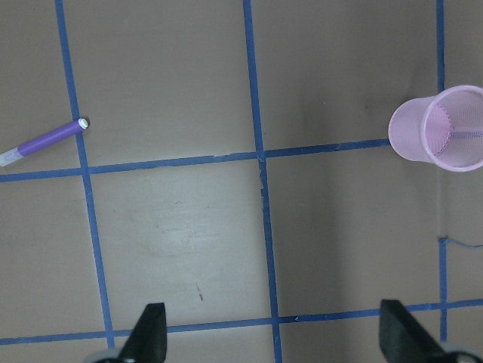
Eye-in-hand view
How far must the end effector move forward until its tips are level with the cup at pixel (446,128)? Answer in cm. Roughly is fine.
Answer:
32 centimetres in the pointing direction.
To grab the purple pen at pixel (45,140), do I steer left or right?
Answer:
Looks like left.
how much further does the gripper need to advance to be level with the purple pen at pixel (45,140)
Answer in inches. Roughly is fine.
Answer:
About 12 inches, forward only.
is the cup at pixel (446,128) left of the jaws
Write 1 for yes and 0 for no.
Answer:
0
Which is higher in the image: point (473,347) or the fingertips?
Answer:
In the image, the fingertips appear higher than point (473,347).
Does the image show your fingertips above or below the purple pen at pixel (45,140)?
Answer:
The fingertips appear below the purple pen at pixel (45,140) in the image.
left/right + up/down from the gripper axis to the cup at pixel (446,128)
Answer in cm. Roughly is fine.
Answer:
The alignment correction needed for the cup at pixel (446,128) in the gripper's own frame is 25 centimetres to the right and 9 centimetres up.
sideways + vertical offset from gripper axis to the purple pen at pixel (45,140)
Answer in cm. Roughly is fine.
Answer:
The gripper should go 27 centimetres to the left and 8 centimetres up.
